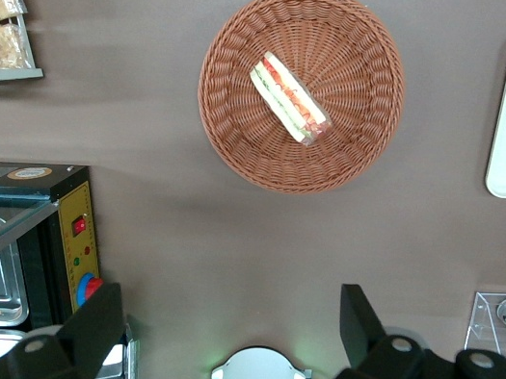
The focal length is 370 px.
Of the basket at (x=230, y=127) and the sandwich, the narrower object in reality is the sandwich.
In the camera's frame, moving the sandwich at (x=287, y=98) to where the basket at (x=230, y=127) is takes 8.3 cm left, 2.8 cm down and 9.0 cm forward.
